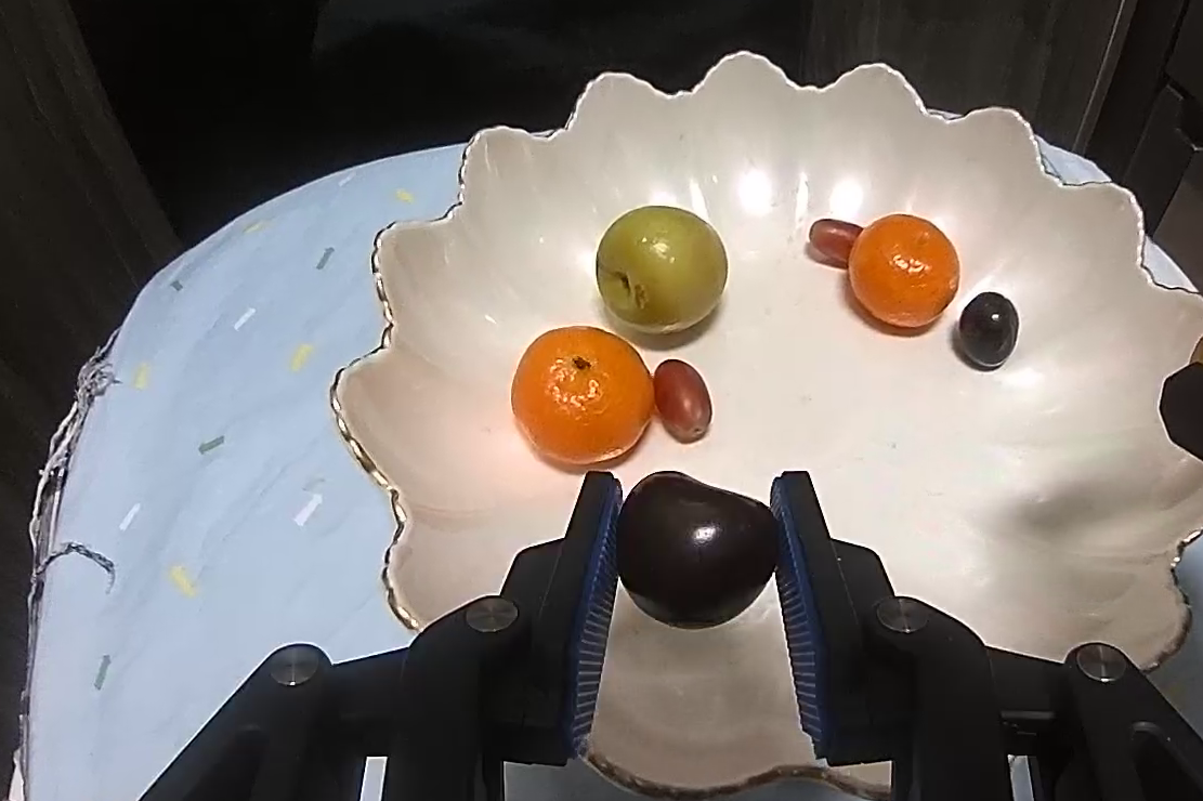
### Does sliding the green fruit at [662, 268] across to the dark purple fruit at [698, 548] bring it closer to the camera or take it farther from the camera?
Closer

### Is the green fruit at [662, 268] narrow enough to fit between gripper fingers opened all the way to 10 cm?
Yes

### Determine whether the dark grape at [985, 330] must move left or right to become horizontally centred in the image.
Left

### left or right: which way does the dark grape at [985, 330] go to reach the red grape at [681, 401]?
Left

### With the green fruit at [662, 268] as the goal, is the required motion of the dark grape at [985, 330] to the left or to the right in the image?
Left

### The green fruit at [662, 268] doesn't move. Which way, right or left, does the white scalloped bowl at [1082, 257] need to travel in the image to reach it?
Left

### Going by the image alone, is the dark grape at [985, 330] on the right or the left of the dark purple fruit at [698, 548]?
Right

